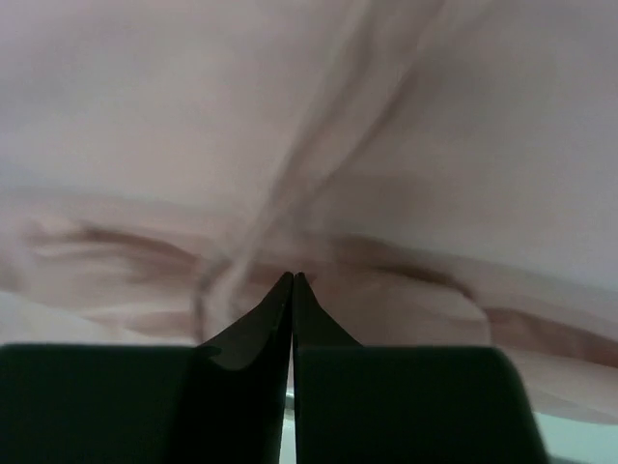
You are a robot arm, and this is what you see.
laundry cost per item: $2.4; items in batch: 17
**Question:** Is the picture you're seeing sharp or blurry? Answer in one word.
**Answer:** Blurry

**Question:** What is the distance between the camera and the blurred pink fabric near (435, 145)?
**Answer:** 0.165 m

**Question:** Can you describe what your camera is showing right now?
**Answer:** Pale pinkish fabric with folds and creases fills most of the view. The dark jaws of my gripper are at the bottom edge, and a bit of a light surface shows beneath the cloth.

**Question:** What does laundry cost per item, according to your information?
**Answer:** $2.4 per item

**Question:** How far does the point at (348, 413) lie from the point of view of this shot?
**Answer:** 0.030 m

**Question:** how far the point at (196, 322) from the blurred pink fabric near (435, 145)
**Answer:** 0.167 m

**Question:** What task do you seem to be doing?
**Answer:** I seem to be handling a piece of cloth, perhaps to fold or pick it up.

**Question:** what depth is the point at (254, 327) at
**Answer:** 0.090 m

